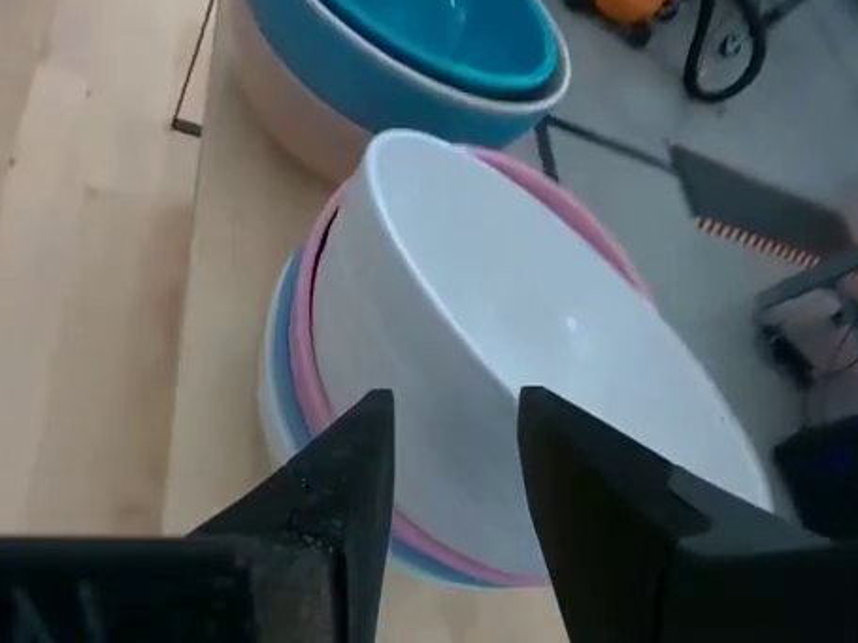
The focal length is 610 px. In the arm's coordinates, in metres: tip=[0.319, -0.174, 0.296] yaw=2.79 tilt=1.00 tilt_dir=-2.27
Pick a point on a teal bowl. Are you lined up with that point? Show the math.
Teal bowl: at (453, 17)
Spot straight below the gripper: (158, 593)
Error right in the picture ≈ 0.060 m
Error up in the picture ≈ 0.261 m
Picture right, in the arm's axes = (cos(yaw), sin(yaw)) = (cos(2.79), sin(2.79)) = (-0.939, 0.344)
Picture up, in the arm's axes = (-sin(yaw), cos(yaw)) = (-0.344, -0.939)
Move = error right * picture right + error up * picture up = 0.060 * (-0.939, 0.344) + 0.261 * (-0.344, -0.939) = (-0.146, -0.224) m
New position = tip + move = (0.319, -0.174) + (-0.146, -0.224) = (0.173, -0.398) m
Length of the move = sqrt((-0.146)^2 + (-0.224)^2) = 0.267 m
Lined up (within 0.02 m)? 0.267 >= 0.02, so no
